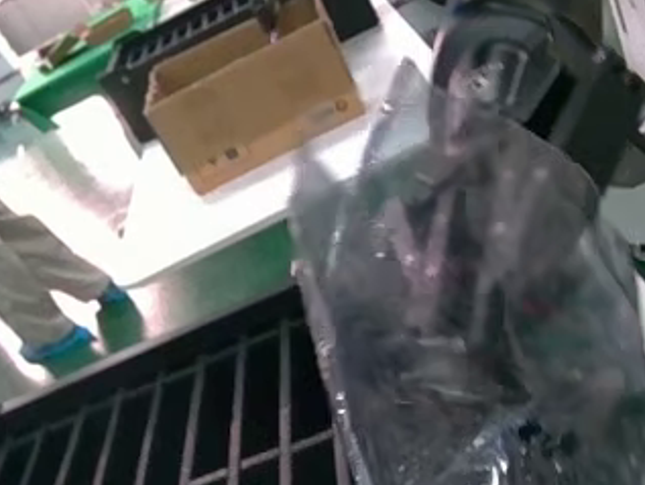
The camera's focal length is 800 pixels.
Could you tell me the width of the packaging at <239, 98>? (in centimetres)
About 30.5 cm, judging by the image.
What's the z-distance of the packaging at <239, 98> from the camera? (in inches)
Its depth is about 47.9 in.
